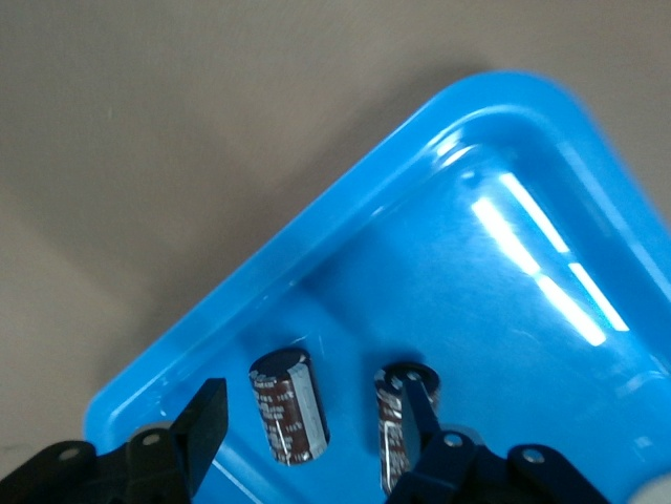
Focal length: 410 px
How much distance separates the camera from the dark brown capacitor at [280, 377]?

18.5 centimetres

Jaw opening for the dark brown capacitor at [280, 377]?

2.8 centimetres

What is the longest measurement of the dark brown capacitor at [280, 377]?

5.4 centimetres

